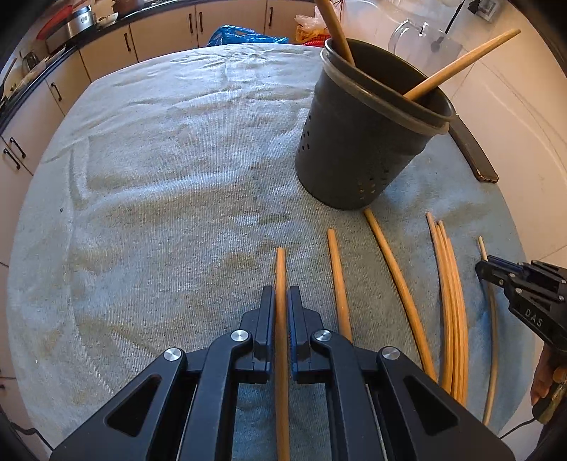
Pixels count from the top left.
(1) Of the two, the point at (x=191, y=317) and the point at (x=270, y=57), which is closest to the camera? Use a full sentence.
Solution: Of the point at (x=191, y=317) and the point at (x=270, y=57), the lower depth value goes to the point at (x=191, y=317).
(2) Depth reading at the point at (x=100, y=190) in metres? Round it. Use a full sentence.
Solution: The range from the camera to the point at (x=100, y=190) is 0.14 m.
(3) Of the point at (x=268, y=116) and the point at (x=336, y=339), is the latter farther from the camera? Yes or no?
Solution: No.
